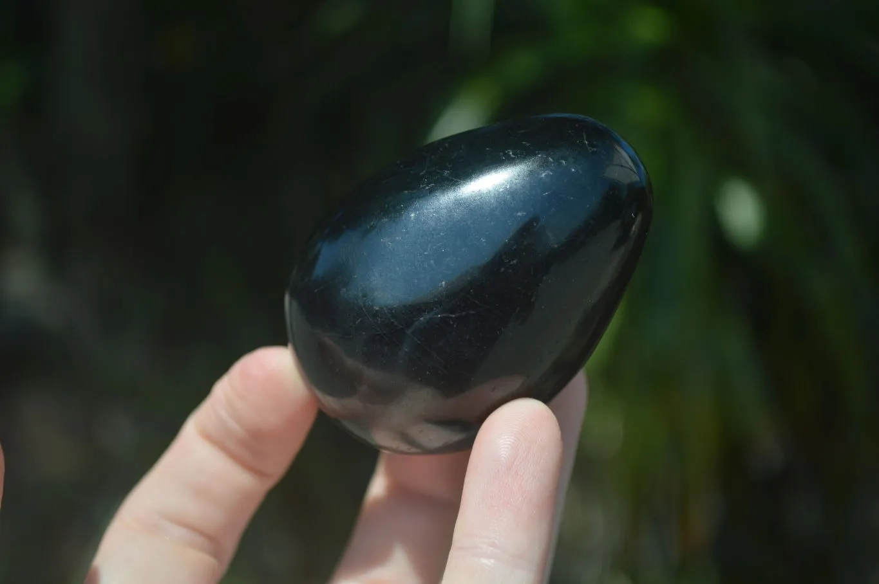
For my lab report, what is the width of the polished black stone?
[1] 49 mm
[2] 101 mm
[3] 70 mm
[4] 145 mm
[1]
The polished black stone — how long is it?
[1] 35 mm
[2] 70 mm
[2]
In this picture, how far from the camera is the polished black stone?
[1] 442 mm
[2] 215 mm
[2]
